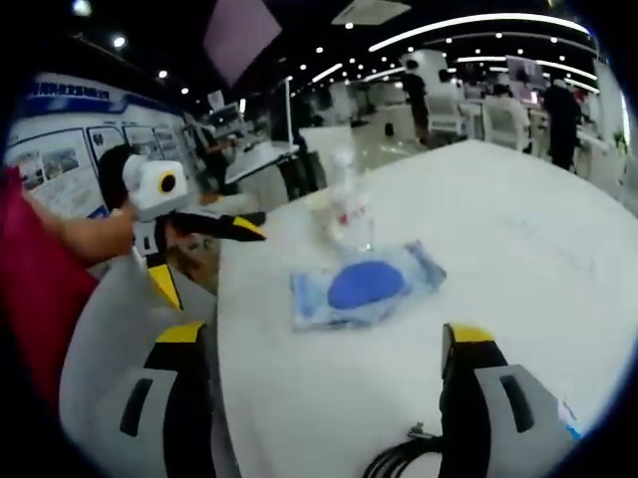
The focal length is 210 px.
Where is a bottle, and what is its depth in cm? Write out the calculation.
Pixel: (353, 224)
Edges: (331, 202), (368, 200)
Size in pixels = √((368 - 331)² + (202 - 200)²) = 37 px
Physical size ≈ 5.6 cm
Depth = focal length × physical size / size in pixels = 210 × 5.6 / 37 = 31.8 cm
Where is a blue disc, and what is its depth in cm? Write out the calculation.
Pixel: (366, 283)
Edges: (328, 294), (399, 272)
Size in pixels = √((399 - 328)² + (294 - 272)²) = 74 px
Physical size ≈ 10.9 cm
Depth = focal length × physical size / size in pixels = 210 × 10.9 / 74 = 30.9 cm
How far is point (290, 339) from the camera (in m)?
0.26
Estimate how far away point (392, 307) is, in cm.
26.1
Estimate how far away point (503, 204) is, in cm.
35.4
